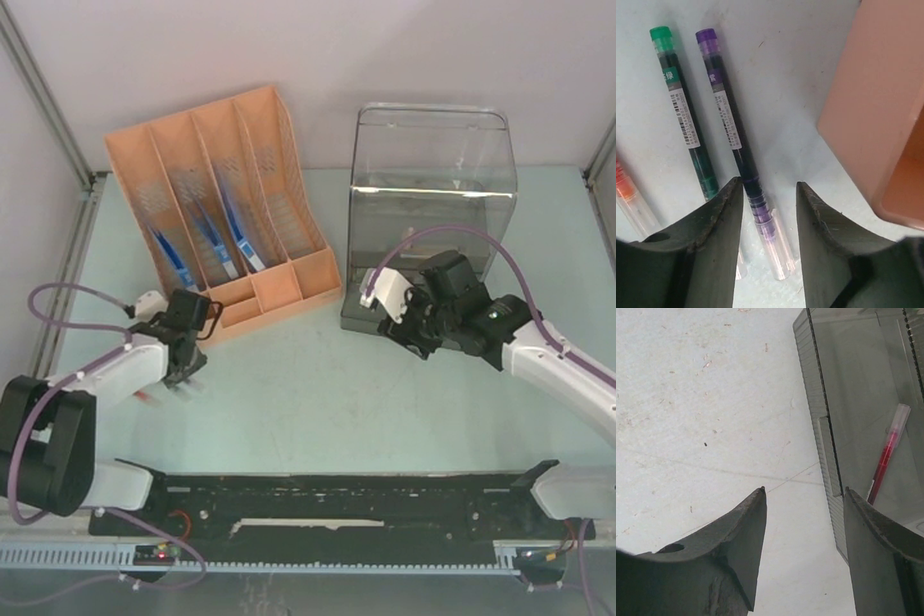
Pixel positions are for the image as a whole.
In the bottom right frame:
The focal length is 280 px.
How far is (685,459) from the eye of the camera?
0.858 ft

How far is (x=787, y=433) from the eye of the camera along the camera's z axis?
270mm

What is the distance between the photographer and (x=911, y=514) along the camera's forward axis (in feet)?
0.99

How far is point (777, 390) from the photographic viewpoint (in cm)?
26.2

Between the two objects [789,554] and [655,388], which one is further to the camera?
[789,554]

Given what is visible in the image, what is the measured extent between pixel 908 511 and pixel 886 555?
0.27 metres

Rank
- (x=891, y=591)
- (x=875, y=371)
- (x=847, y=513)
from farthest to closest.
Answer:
(x=875, y=371) → (x=847, y=513) → (x=891, y=591)

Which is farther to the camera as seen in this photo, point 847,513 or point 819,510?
point 819,510

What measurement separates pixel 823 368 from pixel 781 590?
0.773 feet

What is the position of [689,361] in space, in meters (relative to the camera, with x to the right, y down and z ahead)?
(-0.068, -0.086, 0.247)

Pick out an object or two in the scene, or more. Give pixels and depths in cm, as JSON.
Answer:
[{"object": "red pen", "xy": [884, 459], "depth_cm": 27.6}]

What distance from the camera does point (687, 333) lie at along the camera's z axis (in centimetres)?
24.3

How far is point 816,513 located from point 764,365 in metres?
0.16

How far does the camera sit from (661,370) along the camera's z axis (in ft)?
0.81

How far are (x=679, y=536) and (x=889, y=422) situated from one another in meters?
0.24

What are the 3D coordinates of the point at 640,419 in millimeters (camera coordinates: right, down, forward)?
(-109, -36, 251)

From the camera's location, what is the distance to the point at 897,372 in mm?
272

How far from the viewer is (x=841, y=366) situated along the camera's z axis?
0.868 ft
